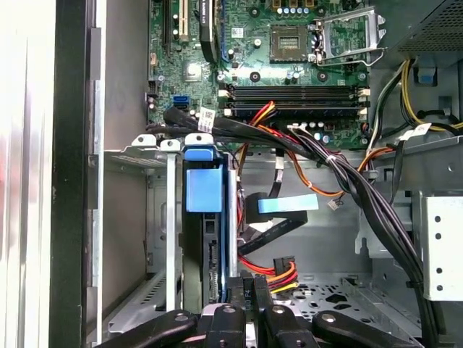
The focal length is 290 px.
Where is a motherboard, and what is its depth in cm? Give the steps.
Position in the image: (227, 57)
Endpoints: (148, 74), (367, 74)
Size in pixels = 367 - 148 = 219 px
Physical size ≈ 24.4 cm
Depth = focal length × physical size / size in pixels = 290 × 24.4 / 219 = 32.3 cm
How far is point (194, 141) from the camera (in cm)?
17.5
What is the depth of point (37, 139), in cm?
34.0
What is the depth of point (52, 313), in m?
0.158
